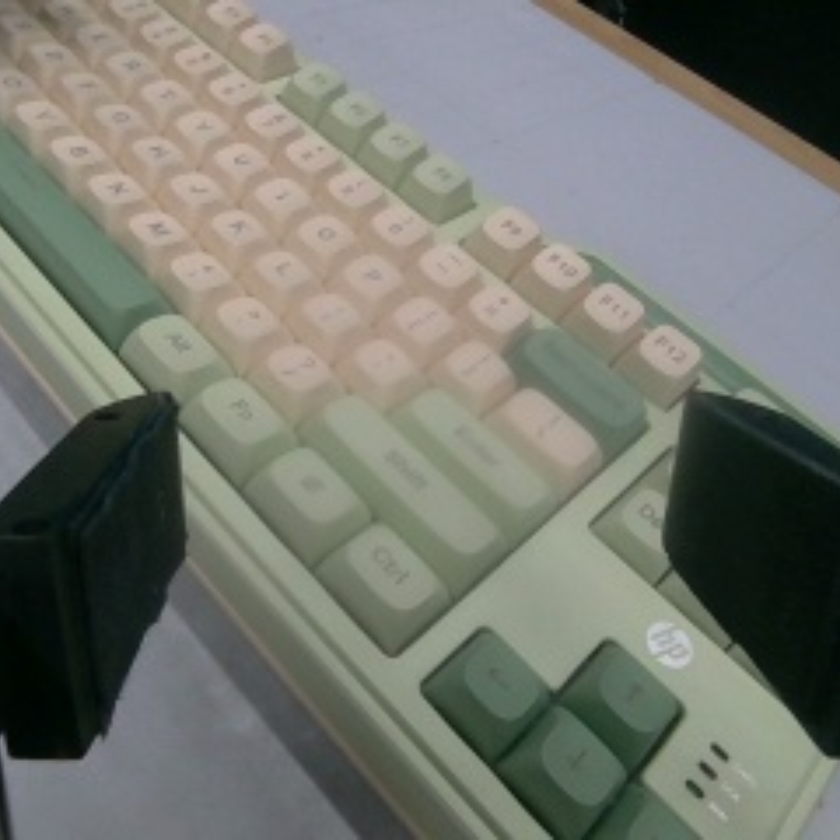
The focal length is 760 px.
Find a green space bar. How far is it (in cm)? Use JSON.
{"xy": [106, 288], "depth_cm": 18.0}
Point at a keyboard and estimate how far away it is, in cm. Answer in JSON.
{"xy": [215, 236], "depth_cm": 20.0}
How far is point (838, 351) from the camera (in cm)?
29.1
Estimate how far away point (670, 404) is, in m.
0.199
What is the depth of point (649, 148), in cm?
36.3
